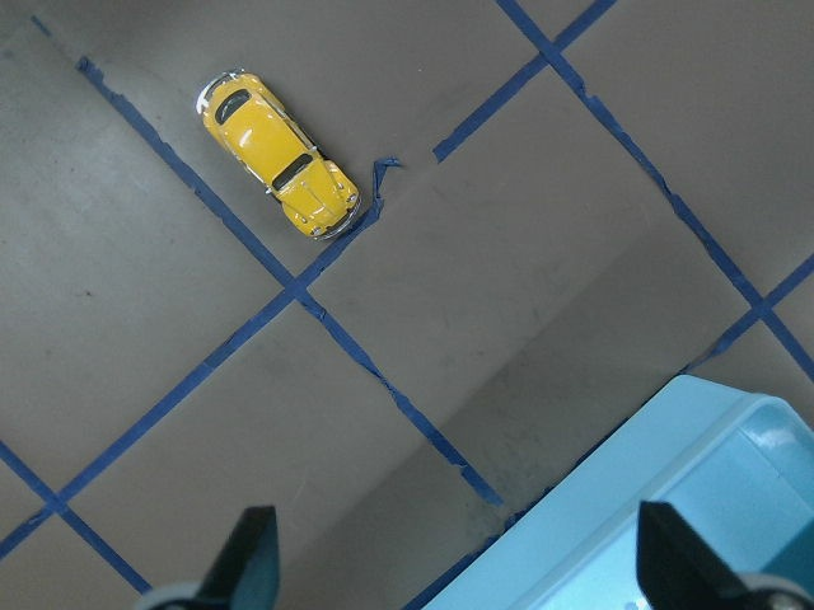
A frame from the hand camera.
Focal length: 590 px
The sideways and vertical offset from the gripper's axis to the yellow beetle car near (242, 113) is 12 centimeters to the left and 16 centimeters up.
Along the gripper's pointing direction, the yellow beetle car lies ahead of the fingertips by 22 centimeters.
